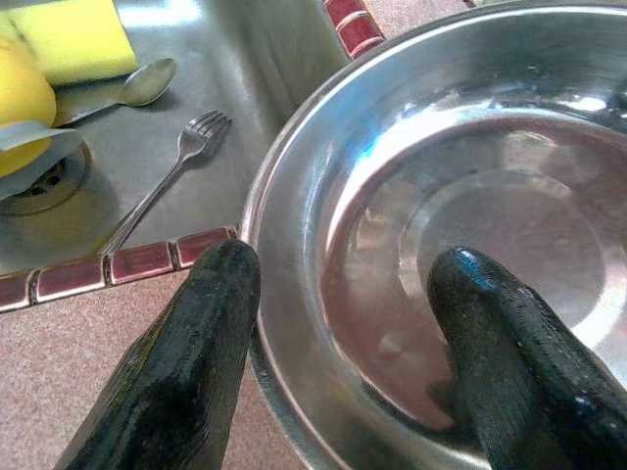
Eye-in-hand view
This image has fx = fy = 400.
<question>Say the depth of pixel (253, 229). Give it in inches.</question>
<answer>4.9 inches.</answer>
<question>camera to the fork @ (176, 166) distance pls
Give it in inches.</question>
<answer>12.7 inches.</answer>
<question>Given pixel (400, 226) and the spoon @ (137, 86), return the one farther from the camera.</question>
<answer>The spoon @ (137, 86).</answer>
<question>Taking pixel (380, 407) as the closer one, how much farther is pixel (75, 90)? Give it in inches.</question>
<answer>8.5 inches.</answer>
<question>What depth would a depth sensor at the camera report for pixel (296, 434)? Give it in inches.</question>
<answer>3.7 inches.</answer>
